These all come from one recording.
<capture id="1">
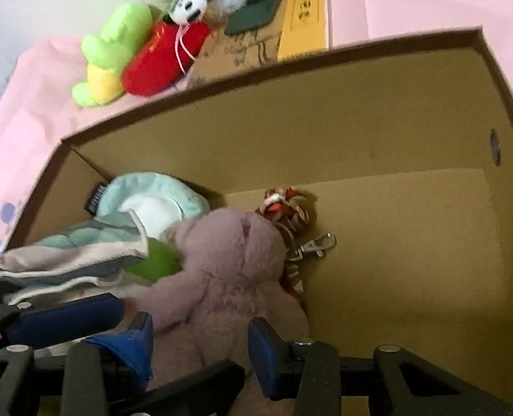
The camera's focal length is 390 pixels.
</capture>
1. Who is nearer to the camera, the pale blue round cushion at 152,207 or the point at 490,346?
point at 490,346
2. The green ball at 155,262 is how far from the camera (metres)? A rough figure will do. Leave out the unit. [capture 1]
0.23
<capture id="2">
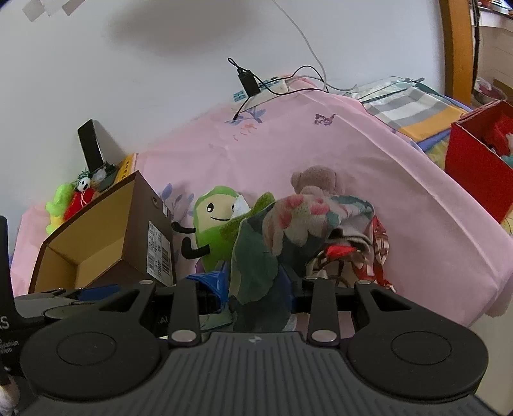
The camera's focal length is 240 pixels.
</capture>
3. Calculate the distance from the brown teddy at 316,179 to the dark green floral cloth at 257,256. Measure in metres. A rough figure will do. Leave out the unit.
0.14
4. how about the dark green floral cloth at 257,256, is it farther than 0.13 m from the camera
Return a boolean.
True
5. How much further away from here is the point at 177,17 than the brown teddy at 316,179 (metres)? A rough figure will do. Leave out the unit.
0.20
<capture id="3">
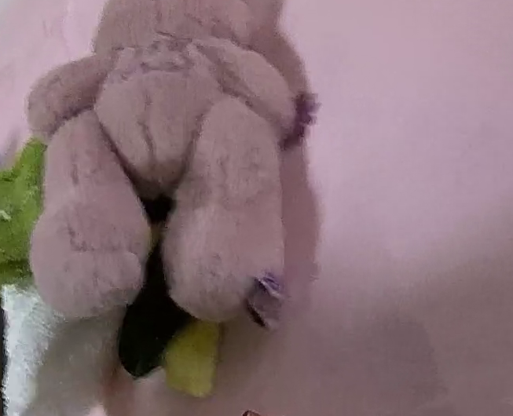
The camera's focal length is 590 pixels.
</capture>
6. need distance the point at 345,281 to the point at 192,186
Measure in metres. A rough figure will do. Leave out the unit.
0.06
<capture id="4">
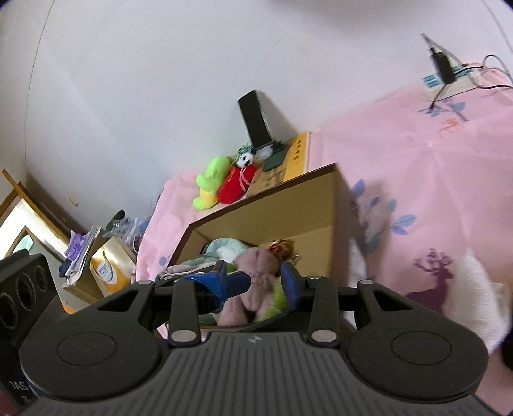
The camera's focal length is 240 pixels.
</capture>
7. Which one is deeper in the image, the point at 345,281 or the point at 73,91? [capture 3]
point at 73,91
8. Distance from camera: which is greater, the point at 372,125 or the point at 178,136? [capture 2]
point at 178,136
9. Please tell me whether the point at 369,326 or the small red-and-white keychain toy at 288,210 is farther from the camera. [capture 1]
small red-and-white keychain toy at 288,210
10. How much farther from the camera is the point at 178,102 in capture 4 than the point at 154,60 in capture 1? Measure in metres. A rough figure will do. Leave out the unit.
0.20
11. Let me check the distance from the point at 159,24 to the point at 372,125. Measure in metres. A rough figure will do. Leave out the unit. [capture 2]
0.61
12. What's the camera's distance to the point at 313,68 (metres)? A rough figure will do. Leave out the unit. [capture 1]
0.21
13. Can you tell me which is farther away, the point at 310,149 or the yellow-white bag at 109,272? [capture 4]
yellow-white bag at 109,272
